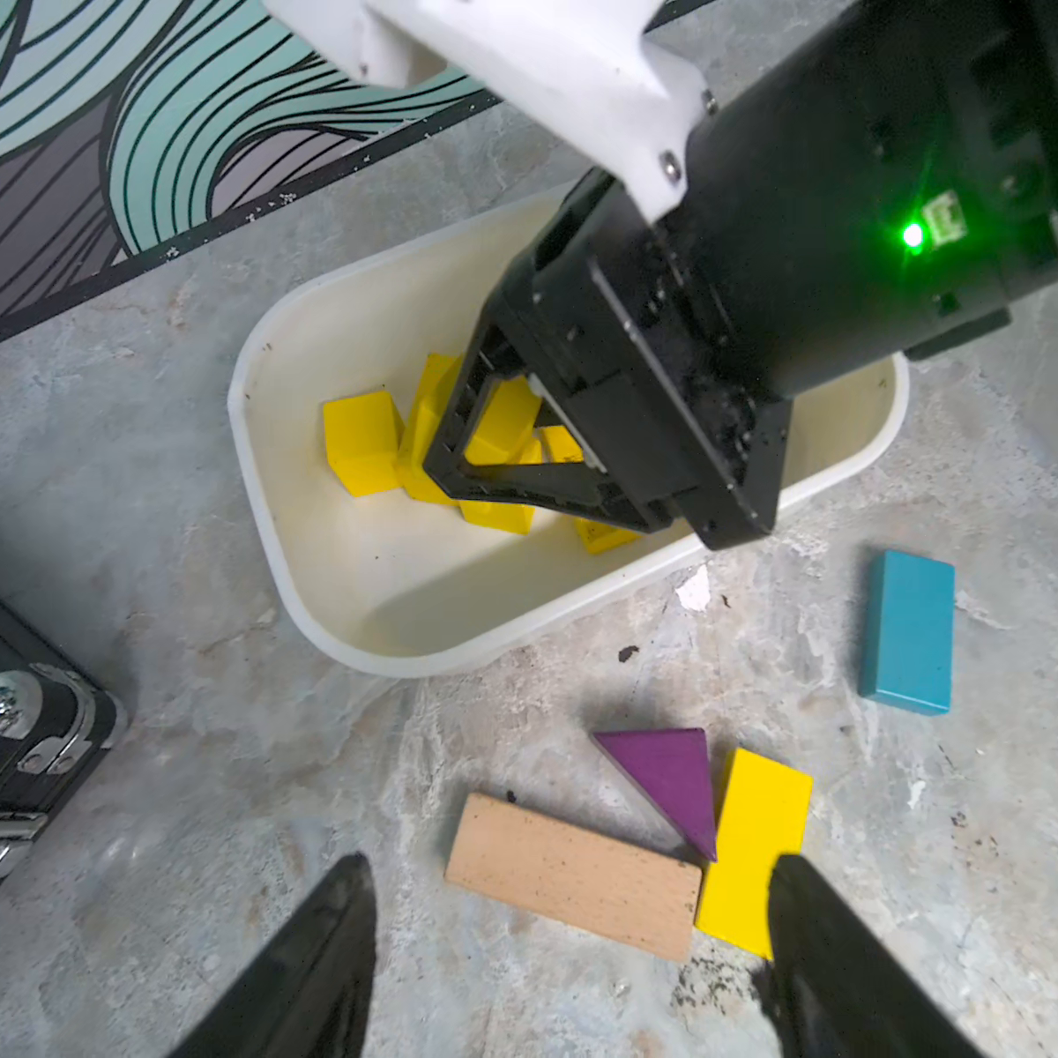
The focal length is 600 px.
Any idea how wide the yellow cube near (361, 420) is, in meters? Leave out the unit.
0.032
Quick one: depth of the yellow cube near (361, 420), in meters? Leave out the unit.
0.258
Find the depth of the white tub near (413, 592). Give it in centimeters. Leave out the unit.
26.2
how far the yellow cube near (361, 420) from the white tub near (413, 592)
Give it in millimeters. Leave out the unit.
74
